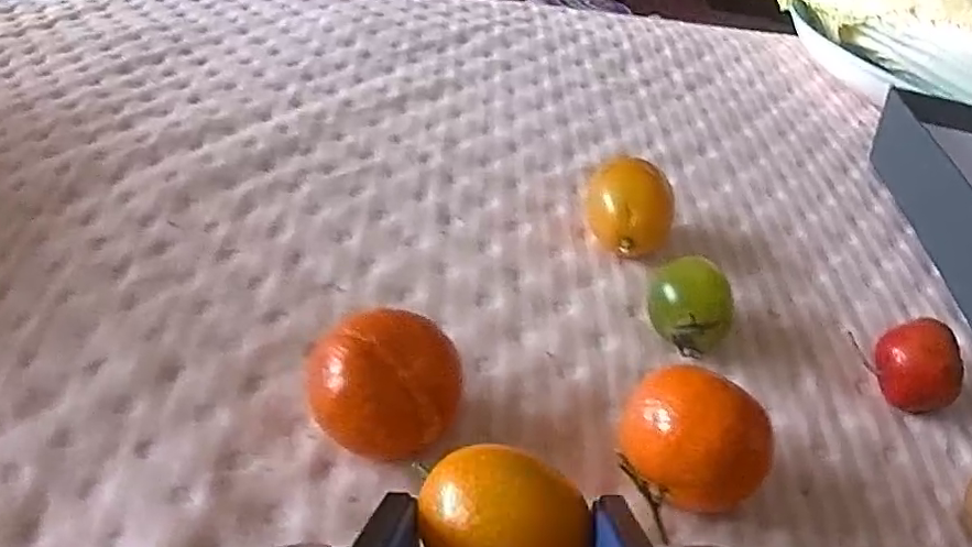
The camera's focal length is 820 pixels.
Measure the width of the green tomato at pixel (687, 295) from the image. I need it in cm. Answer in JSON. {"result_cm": 2.9}
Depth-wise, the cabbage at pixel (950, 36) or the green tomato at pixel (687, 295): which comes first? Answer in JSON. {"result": "green tomato"}
